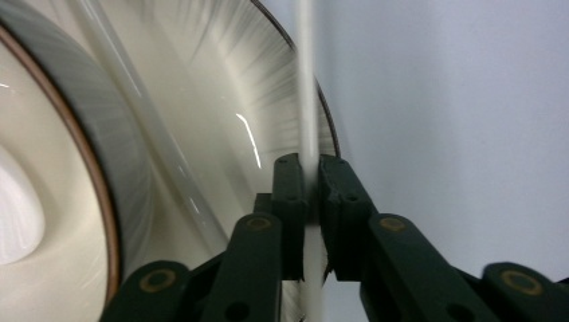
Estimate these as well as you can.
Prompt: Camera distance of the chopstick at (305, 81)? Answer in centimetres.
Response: Roughly 9.0 centimetres.

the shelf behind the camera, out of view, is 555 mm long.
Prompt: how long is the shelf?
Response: 555 mm

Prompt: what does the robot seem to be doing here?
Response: picking up or moving a thin stick

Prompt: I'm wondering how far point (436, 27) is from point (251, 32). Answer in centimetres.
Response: Roughly 7.8 centimetres.

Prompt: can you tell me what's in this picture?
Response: a black gripper is closed around a thin whitish stick, with cream dishes with dark rims and another pale stick on the left and a plain pale surface on the right.

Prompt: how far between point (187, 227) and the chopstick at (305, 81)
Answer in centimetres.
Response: Roughly 7.5 centimetres.

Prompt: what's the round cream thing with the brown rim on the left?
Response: it looks like a bowl or similar round dish.

